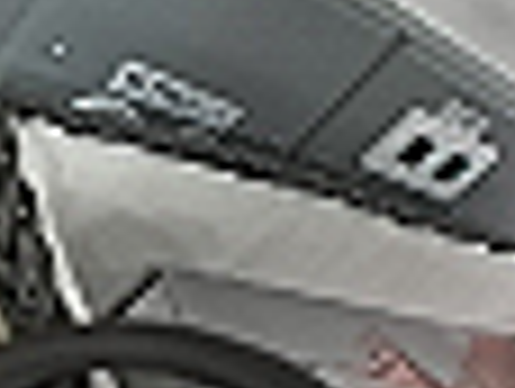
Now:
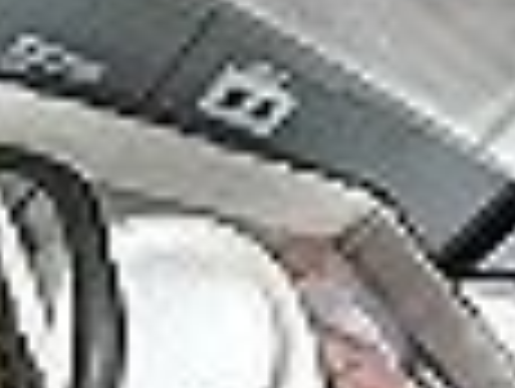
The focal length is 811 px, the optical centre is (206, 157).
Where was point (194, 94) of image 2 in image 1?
[360, 147]
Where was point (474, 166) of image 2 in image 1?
out of view
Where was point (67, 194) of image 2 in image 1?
moved
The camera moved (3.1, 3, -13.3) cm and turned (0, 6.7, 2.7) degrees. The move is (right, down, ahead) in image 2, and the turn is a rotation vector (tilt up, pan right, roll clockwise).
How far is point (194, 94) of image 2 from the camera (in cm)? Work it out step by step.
Same point in image 1: (360, 147)
Lens distortion: small
With the camera's turn undone = (360, 147) rotated by (0, -6.7, -2.7) degrees = (263, 142)
Shift in x = 263 - 194 = 69 px
Pixels from centre = 263 - 206 = 57 px
Depth = (focal length * move right - pixels from centre * move ahead) / shift = (811 * 3.1 - 57 * (-13.3)) / 69 = (2514.1 - (-758.1)) / 69 = 3272.2 / 69 = 47.4 cm
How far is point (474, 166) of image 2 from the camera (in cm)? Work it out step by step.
Same point in image 1: out of view, so can't triangulate
Estimated depth ≈ 68.8 cm
